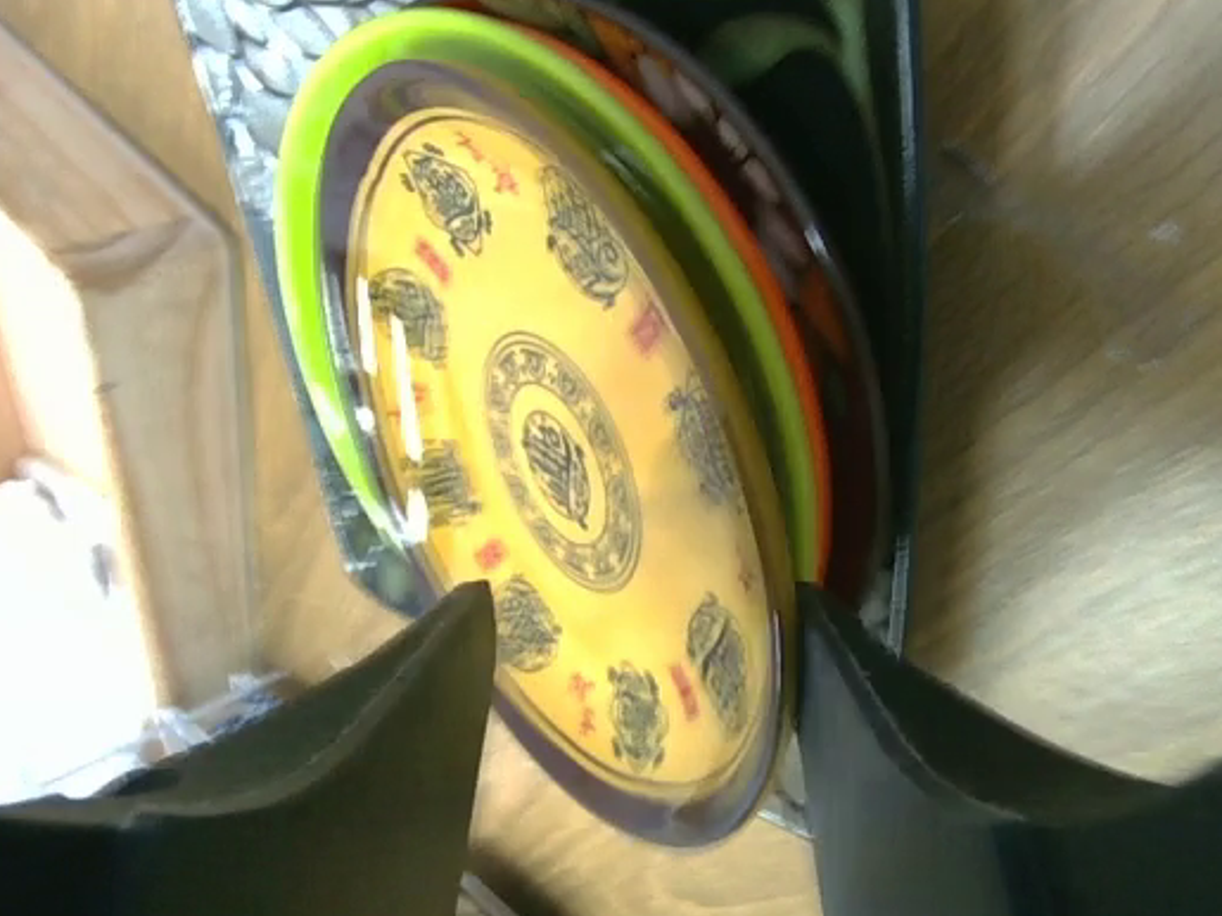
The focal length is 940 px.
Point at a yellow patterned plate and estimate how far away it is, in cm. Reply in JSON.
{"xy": [554, 406], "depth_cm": 17.7}
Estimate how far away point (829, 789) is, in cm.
11.0
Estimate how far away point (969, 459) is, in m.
0.174
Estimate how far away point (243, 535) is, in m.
0.412
